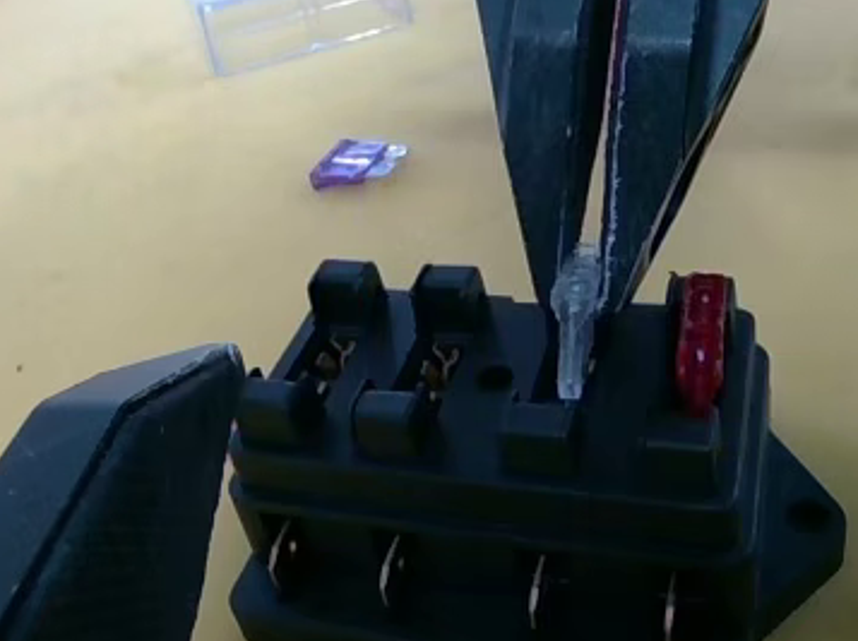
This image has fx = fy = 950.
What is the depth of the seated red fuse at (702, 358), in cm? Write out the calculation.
Real size ≈ 1.6 cm
Edges: (698, 416), (708, 275)
Size in the image = √((708 − 698)² + (416 − 275)²) = 141 px
Depth = focal length × real size ÷ size in the image = 950 × 1.6 ÷ 141 = 10.8 cm
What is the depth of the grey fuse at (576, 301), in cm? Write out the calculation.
Real size ≈ 1.9 cm
Edges: (576, 248), (576, 399)
Size in the image = 399 − 248 = 151 px
Depth = focal length × real size ÷ size in the image = 950 × 1.9 ÷ 151 = 12.0 cm
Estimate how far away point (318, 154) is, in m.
0.24
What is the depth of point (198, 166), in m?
0.24
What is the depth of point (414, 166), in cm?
22.6
